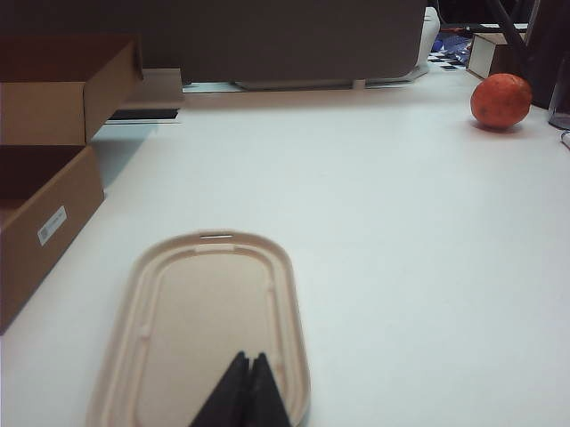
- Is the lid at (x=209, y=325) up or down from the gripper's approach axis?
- Down.
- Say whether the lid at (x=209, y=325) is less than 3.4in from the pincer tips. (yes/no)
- No.
